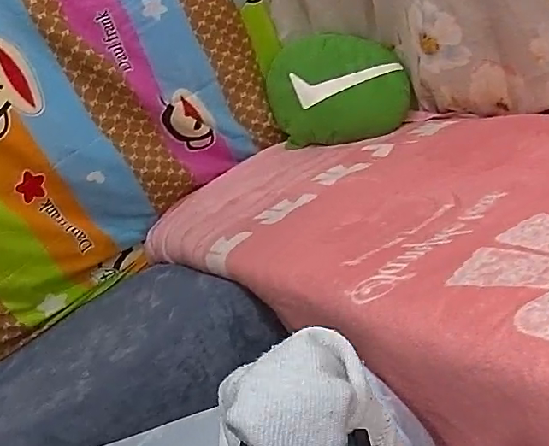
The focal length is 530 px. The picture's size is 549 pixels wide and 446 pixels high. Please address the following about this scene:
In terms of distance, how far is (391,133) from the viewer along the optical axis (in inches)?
49.69

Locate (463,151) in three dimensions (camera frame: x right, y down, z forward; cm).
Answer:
(34.0, -14.0, 92.6)

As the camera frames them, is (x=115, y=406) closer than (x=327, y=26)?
Yes

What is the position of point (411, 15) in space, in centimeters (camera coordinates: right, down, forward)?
(29.9, -48.3, 111.7)

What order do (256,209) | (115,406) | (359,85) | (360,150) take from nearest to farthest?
1. (115,406)
2. (256,209)
3. (360,150)
4. (359,85)

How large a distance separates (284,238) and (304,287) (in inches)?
6.32

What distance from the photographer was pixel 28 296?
103.2cm

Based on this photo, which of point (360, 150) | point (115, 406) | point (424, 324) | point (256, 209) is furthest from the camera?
point (360, 150)

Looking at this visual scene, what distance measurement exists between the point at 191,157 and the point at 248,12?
0.41m

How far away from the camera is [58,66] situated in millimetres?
1006

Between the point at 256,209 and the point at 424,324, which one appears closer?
the point at 424,324

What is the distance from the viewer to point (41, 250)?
1036 millimetres

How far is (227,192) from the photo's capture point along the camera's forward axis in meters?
1.19

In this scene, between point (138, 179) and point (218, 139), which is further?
point (218, 139)

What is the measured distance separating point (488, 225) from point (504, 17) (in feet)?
1.80

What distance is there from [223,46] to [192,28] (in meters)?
0.10

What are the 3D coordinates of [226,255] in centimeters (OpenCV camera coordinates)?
(-8.3, 5.6, 91.5)

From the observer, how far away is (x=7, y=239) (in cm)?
98.6

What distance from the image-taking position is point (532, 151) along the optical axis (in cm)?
81.1

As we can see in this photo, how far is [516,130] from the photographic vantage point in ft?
3.05

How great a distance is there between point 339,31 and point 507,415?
1129mm

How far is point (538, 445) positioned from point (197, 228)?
80.6 cm

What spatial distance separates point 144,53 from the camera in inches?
44.29
